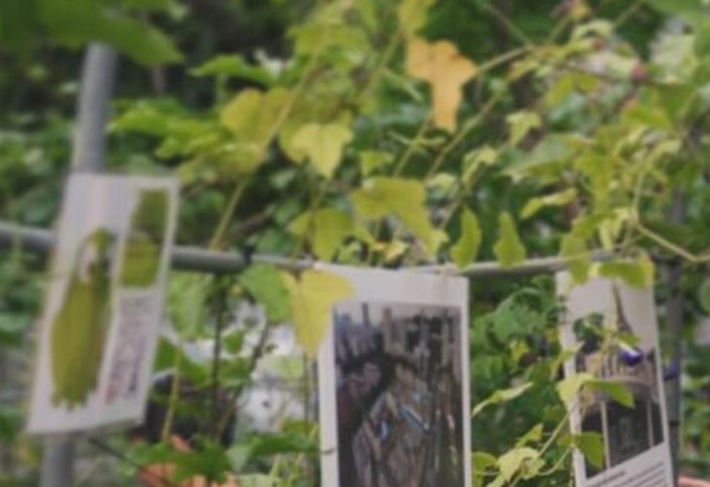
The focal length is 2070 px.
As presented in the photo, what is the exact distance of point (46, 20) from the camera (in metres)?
1.46

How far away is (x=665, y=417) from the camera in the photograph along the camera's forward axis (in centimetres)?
303

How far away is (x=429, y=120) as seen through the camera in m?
3.16

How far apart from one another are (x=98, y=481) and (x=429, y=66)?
185 cm

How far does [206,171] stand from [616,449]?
90 centimetres

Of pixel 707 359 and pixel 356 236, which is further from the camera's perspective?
pixel 707 359

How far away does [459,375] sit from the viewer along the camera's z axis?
236 centimetres

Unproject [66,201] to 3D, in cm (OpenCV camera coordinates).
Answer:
(-21, -3, 151)

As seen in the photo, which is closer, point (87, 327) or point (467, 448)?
point (87, 327)

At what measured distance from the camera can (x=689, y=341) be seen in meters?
4.33

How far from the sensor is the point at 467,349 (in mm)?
2339

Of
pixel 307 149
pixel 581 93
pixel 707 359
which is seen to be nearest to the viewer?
pixel 307 149

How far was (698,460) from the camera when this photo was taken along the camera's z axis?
3984 millimetres

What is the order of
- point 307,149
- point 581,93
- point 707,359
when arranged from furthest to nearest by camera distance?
point 707,359 → point 581,93 → point 307,149

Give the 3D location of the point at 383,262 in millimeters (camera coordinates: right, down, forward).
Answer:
(40, 26, 2837)

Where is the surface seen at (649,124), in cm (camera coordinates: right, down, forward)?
(43, -17, 301)

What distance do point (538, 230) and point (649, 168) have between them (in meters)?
1.03

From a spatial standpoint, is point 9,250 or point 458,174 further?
point 458,174

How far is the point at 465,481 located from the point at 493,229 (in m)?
1.40

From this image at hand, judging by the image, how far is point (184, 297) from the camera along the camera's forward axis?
2.37 meters

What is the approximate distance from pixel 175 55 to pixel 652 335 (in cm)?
158

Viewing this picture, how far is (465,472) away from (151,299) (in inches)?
30.1

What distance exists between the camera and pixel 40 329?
149 centimetres
